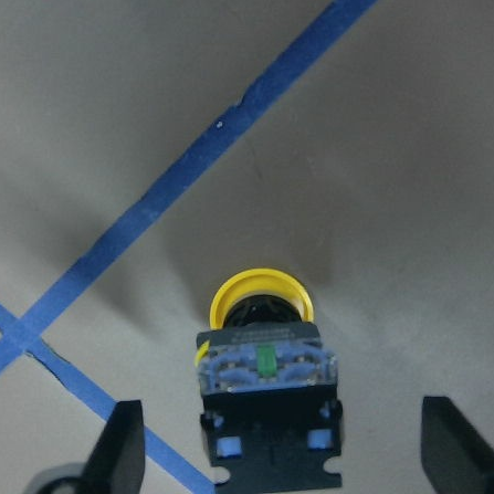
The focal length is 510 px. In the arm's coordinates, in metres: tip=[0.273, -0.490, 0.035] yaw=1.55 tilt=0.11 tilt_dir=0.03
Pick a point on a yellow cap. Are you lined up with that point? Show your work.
Yellow cap: pixel (262, 281)
Where the gripper would land: (279, 414)
Offset right in the image: about -0.004 m
Offset up in the image: about 0.032 m
Image right, in the arm's axes = (cos(yaw), sin(yaw)) = (cos(1.55), sin(1.55)) = (0.021, 1.000)
Image up, in the arm's axes = (-sin(yaw), cos(yaw)) = (-1.000, 0.021)
Move = offset right * image right + offset up * image up = -0.004 * (0.021, 1.000) + 0.032 * (-1.000, 0.021) = (-0.032, -0.003) m
New position = tip + move = (0.273, -0.490) + (-0.032, -0.003) = (0.241, -0.493) m
Distance to move = sqrt((-0.032)^2 + (-0.003)^2) = 0.032 m
Lined up (within 0.02 m)? 0.032 >= 0.02, so no
